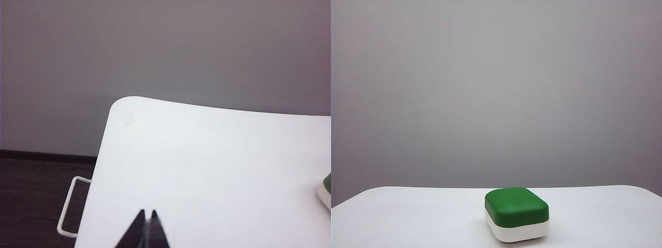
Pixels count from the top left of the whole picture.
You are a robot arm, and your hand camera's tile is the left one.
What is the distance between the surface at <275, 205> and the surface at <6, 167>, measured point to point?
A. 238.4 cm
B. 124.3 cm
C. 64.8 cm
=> B. 124.3 cm
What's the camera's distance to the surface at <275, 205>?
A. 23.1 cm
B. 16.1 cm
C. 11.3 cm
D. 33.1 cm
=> D. 33.1 cm
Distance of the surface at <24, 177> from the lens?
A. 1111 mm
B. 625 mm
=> A. 1111 mm
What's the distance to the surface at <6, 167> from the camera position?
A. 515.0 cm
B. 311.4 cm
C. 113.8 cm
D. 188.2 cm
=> C. 113.8 cm
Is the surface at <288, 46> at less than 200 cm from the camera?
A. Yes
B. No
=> A. Yes
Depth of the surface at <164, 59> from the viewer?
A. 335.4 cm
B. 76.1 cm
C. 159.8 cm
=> B. 76.1 cm
